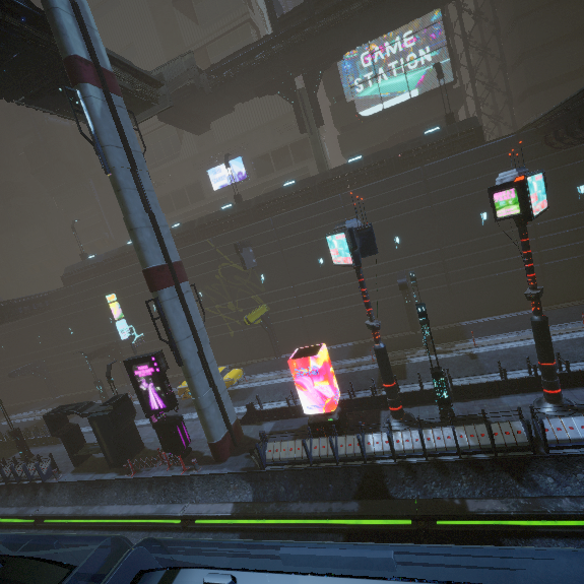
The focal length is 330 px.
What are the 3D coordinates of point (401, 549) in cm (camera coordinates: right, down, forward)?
(360, 845, 1046)

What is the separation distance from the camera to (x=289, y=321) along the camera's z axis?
2874 cm

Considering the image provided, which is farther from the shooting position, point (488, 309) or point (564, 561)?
point (488, 309)

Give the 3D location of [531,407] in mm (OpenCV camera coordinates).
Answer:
(8756, 4225, 11602)

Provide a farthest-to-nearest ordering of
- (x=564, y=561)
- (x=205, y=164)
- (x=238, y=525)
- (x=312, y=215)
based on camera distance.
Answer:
(x=205, y=164) > (x=312, y=215) > (x=238, y=525) > (x=564, y=561)

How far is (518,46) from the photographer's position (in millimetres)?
28308

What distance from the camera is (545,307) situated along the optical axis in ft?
73.8

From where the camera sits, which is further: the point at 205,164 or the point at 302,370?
the point at 205,164

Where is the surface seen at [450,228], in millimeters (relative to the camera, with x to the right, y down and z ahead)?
(11555, -4655, 23433)

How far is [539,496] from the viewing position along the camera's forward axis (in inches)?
414

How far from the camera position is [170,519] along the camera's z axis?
1477 centimetres

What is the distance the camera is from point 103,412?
18583mm

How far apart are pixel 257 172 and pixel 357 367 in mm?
29926

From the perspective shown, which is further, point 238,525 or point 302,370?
point 302,370

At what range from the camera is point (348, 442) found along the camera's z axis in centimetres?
1393

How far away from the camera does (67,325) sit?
1468 inches

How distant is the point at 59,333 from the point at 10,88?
2959cm

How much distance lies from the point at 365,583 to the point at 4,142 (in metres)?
70.7

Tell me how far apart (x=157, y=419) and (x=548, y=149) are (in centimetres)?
2907

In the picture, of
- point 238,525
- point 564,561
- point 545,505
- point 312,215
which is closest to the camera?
point 564,561

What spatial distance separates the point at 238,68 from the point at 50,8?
49.2 feet

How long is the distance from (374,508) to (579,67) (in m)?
39.0

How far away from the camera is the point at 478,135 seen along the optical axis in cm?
2191
